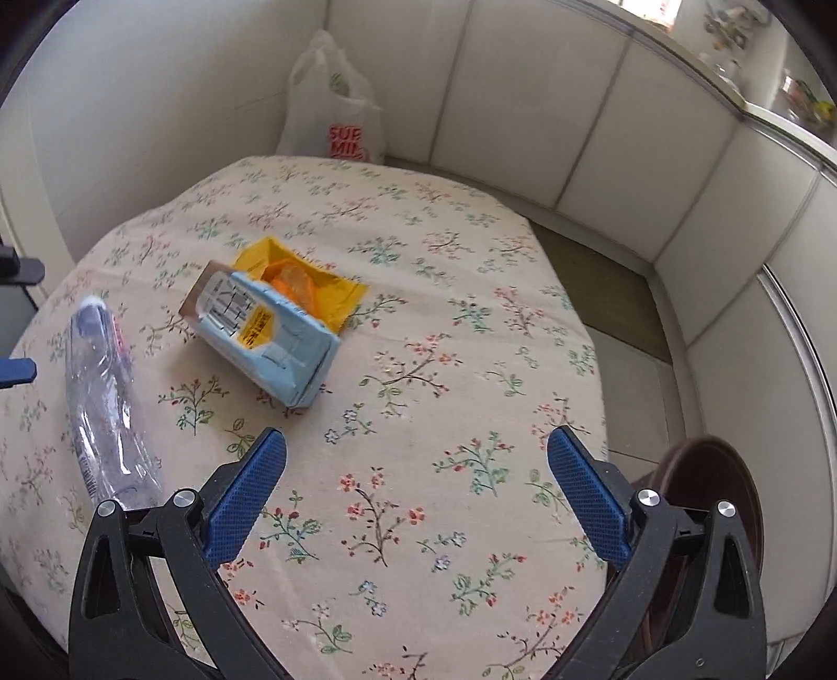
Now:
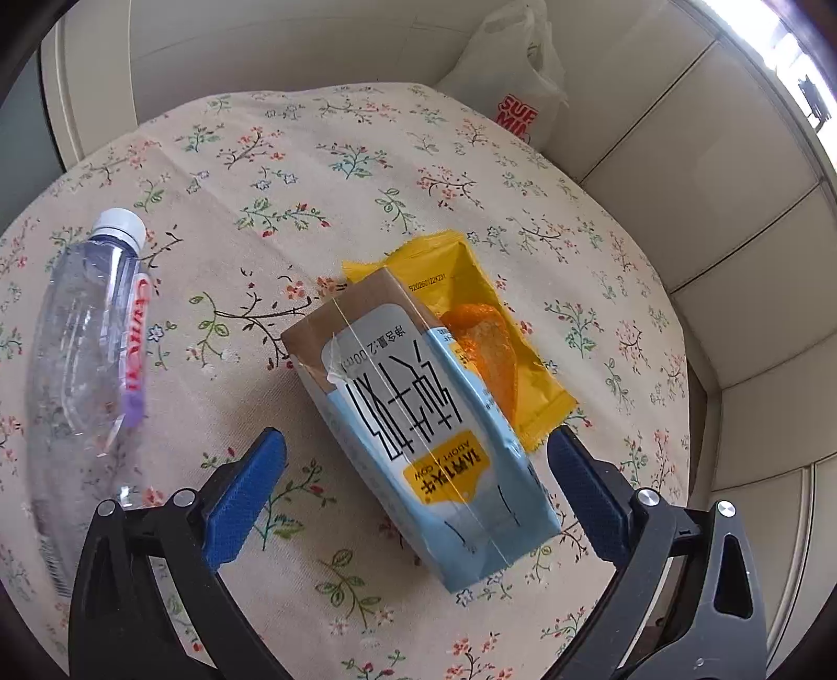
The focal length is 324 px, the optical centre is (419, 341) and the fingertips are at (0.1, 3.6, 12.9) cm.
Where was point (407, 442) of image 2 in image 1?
[235, 325]
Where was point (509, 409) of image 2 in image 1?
[306, 304]
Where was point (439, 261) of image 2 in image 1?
[258, 254]
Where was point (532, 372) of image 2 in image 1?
[335, 284]
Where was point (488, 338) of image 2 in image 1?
[289, 275]
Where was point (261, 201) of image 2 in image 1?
[163, 272]
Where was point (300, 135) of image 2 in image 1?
[175, 229]
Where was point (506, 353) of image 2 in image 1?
[305, 279]
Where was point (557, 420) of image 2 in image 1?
[357, 303]
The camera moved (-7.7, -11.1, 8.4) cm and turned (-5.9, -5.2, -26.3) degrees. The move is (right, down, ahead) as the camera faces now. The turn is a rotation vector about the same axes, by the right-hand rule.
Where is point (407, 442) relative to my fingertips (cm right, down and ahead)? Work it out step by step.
In image 1: (235, 325)
Lens distortion: too large to triangulate
Estimated depth ≈ 10.5 cm
Right of the camera = (x - centre x) * depth / focal length = (407 - 419) * 10.5 / 324 = -0.4 cm
Down from the camera = (y - centre y) * depth / focal length = (442 - 341) * 10.5 / 324 = 3.3 cm
Offset = (right, down, depth) - fingertips = (-0.4, 3.3, 10.5) - (0.1, 3.6, 12.9) = (-0.5, -0.3, -2.4) cm
Between the fingers? yes
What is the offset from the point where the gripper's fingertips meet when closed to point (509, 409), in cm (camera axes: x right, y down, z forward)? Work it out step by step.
In image 1: (306, 304)
Lens distortion: small
Corrected for the turn = (306, 304) rotated by (5.9, 5.2, 26.3) degrees = (370, 232)
Disparity in y = 232 - 409 = -177 px
Pixels from centre = 232 - 341 = -109 px
Depth = (focal length * move down - pixels from centre * move ahead) / disparity = (324 * (-11.1) - (-109) * 8.4) / (-177) = (-3596.4 - (-915.6)) / (-177) = -2680.8 / (-177) = 15.1 cm
Right of the camera ≈ 4.4 cm
Down from the camera ≈ 3.3 cm
Offset = (right, down, depth) - fingertips = (4.4, 3.3, 15.1) - (0.1, 3.6, 12.9) = (4.3, -0.3, 2.2) cm
Between the fingers? no
